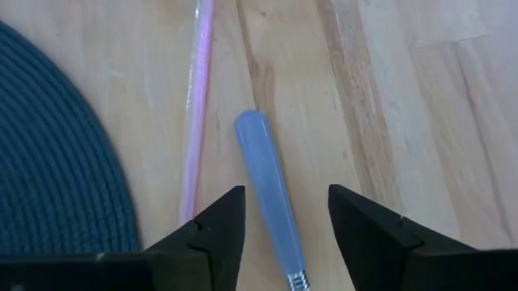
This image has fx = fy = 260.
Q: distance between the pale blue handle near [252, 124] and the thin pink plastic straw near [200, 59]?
4.8 cm.
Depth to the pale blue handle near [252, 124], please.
13.8 cm.
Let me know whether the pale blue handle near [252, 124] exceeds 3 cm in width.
No.
